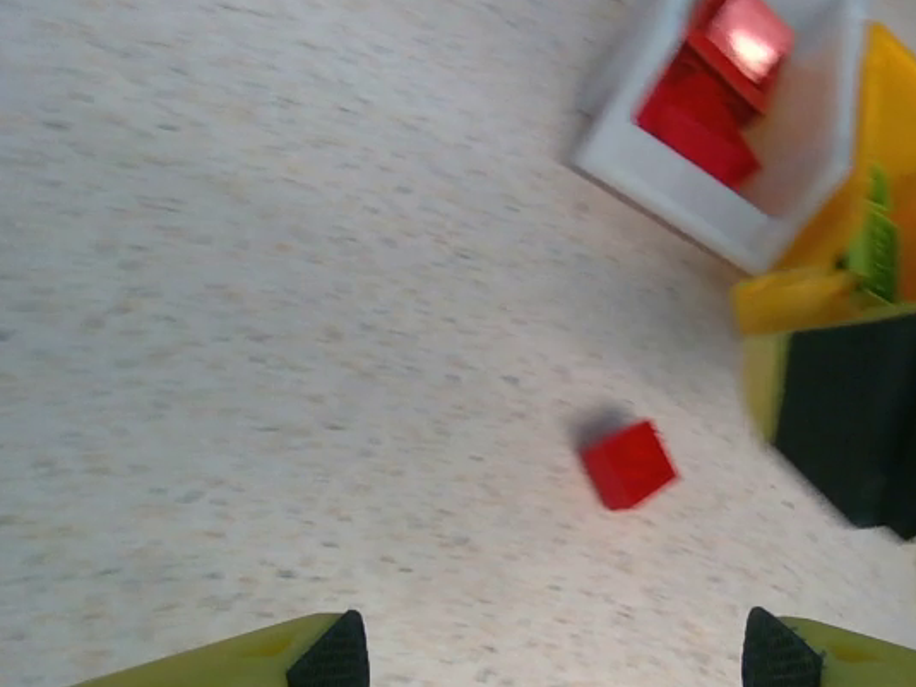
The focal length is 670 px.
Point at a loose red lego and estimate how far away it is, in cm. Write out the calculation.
Position in the image: (629, 461)
Edges: (595, 484), (662, 450)
Size in the image = sqrt((662 - 595)^2 + (484 - 450)^2) = 75 px
True size ≈ 3.4 cm
Distance from the camera = focal length * true size / size in the image = 670 * 3.4 / 75 = 30.4 cm
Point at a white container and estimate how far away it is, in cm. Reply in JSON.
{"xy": [636, 149], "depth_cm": 31.2}
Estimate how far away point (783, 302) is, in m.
0.351
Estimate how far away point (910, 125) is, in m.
0.417
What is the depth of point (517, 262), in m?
0.316
